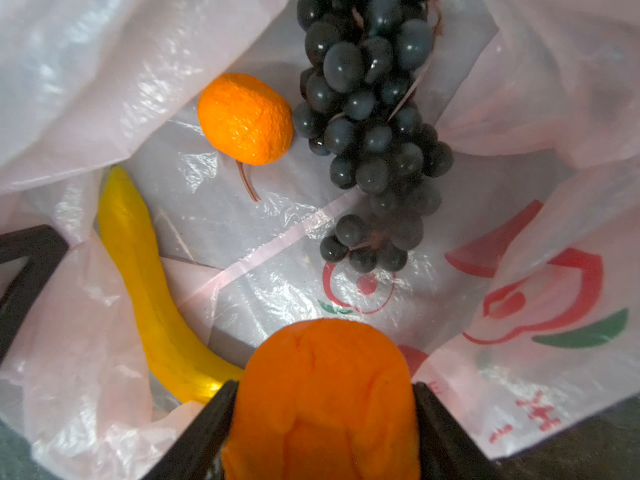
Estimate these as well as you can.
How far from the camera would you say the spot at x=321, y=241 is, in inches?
6.9
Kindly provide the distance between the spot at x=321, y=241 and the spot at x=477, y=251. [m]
0.101
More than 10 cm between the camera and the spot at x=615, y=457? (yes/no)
Yes
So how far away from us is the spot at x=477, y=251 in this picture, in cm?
17.1
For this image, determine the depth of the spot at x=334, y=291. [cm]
18.7
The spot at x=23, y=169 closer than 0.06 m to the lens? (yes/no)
No
